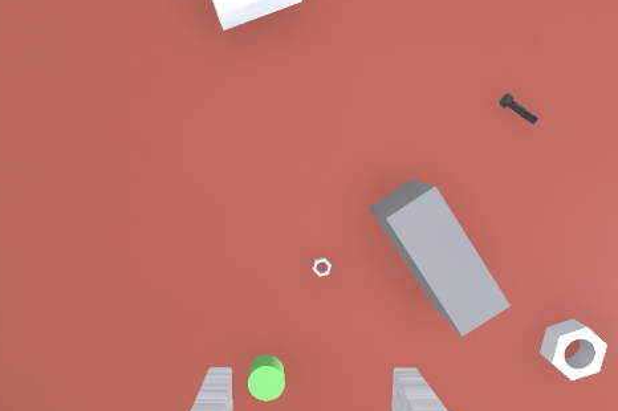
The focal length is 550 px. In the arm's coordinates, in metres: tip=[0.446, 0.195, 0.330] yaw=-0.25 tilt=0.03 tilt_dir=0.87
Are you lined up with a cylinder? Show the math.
Cylinder: pixel (265, 378)
Spot straight below the gripper: (281, 223)
Error right in the image ≈ -0.013 m
Error up in the image ≈ -0.117 m
Image right, in the arm's axes = (cos(yaw), sin(yaw)) = (cos(-0.25), sin(-0.25)) = (0.969, -0.247)
Image up, in the arm's axes = (-sin(yaw), cos(yaw)) = (0.247, 0.969)
Move = error right × image right + error up × image up = -0.013 × (0.969, -0.247) + (-0.117) × (0.247, 0.969) = (-0.041, -0.110) m
New position = tip + move = (0.446, 0.195) + (-0.041, -0.110) = (0.405, 0.085) m
Distance to move = √((-0.041)² + (-0.110)²) = 0.117 m
Lined up (within 0.02 m)? 0.117 ≥ 0.02, so no
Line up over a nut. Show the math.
Nut: pixel (324, 272)
Spot straight below the gripper: (281, 223)
Error right in the image ≈ 0.032 m
Error up in the image ≈ -0.037 m
Image right, in the arm's axes = (cos(yaw), sin(yaw)) = (cos(-0.25), sin(-0.25)) = (0.969, -0.247)
Image up, in the arm's axes = (-sin(yaw), cos(yaw)) = (0.247, 0.969)
Move = error right × image right + error up × image up = 0.032 × (0.969, -0.247) + (-0.037) × (0.247, 0.969) = (0.022, -0.044) m
New position = tip + move = (0.446, 0.195) + (0.022, -0.044) = (0.468, 0.151) m
Distance to move = √(0.022² + (-0.044)²) = 0.049 m
Lined up before moving (within 0.02 m)? 0.049 ≥ 0.02, so no
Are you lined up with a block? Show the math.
Block: pixel (439, 255)
Spot straight below the gripper: (281, 223)
Error right in the image ≈ 0.104 m
Error up in the image ≈ -0.013 m
Image right, in the arm's axes = (cos(yaw), sin(yaw)) = (cos(-0.25), sin(-0.25)) = (0.969, -0.247)
Image up, in the arm's axes = (-sin(yaw), cos(yaw)) = (0.247, 0.969)
Move = error right × image right + error up × image up = 0.104 × (0.969, -0.247) + (-0.013) × (0.247, 0.969) = (0.098, -0.038) m
New position = tip + move = (0.446, 0.195) + (0.098, -0.038) = (0.544, 0.157) m
Distance to move = √(0.098² + (-0.038)²) = 0.105 m
Lined up (within 0.02 m)? 0.105 ≥ 0.02, so no
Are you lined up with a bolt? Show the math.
Bolt: pixel (517, 108)
Spot straight below the gripper: (281, 223)
Error right in the image ≈ 0.175 m
Error up in the image ≈ 0.087 m
Image right, in the arm's axes = (cos(yaw), sin(yaw)) = (cos(-0.25), sin(-0.25)) = (0.969, -0.247)
Image up, in the arm's axes = (-sin(yaw), cos(yaw)) = (0.247, 0.969)
Move = error right × image right + error up × image up = 0.175 × (0.969, -0.247) + 0.087 × (0.247, 0.969) = (0.191, 0.041) m
New position = tip + move = (0.446, 0.195) + (0.191, 0.041) = (0.637, 0.236) m
Distance to move = √(0.191² + 0.041²) = 0.195 m
Lined up (within 0.02 m)? 0.195 ≥ 0.02, so no
